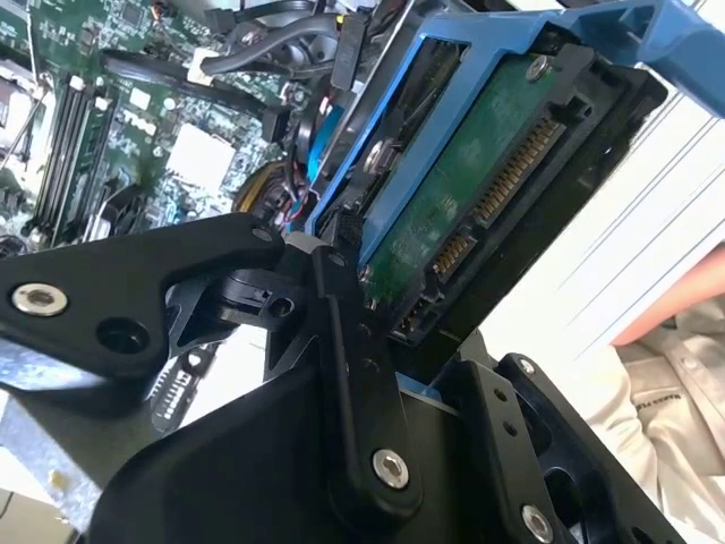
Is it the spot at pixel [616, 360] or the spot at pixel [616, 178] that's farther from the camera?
The spot at pixel [616, 360].
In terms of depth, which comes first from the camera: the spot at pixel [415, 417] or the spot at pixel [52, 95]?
The spot at pixel [415, 417].
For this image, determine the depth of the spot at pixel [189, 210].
Approximately 39.1 cm.
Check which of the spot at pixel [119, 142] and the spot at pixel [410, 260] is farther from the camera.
The spot at pixel [119, 142].
